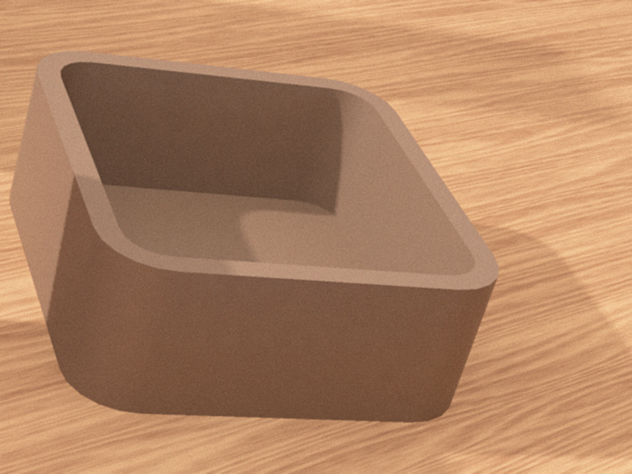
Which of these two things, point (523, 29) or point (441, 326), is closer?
point (441, 326)

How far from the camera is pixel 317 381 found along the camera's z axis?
510 mm

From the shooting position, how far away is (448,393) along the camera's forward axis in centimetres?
53.2

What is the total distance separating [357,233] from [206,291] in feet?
0.429

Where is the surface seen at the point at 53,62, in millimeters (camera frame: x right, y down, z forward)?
(-82, -54, 563)

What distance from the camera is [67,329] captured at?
1.642 feet

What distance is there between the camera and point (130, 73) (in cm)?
57.7

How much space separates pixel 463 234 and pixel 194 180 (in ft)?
0.361

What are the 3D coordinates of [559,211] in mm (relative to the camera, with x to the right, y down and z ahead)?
(91, -10, 678)

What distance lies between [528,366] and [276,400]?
0.102 m

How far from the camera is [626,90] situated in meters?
0.801

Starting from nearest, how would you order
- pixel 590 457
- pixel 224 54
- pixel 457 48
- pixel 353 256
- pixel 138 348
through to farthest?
1. pixel 138 348
2. pixel 590 457
3. pixel 353 256
4. pixel 224 54
5. pixel 457 48

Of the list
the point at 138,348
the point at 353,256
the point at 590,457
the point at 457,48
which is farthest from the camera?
the point at 457,48

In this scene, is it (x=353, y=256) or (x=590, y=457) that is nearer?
(x=590, y=457)

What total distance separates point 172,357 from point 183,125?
0.124 meters

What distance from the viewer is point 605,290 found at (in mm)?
633

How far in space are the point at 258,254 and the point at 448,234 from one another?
7.1 centimetres

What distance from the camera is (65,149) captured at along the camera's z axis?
51.6 centimetres

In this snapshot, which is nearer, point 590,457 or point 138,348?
point 138,348

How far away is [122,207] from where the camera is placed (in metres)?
0.587

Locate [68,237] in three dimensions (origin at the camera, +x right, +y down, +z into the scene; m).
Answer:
(-0.069, 0.000, 0.507)

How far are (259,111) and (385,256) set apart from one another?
0.212ft

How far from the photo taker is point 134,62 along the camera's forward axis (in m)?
0.579
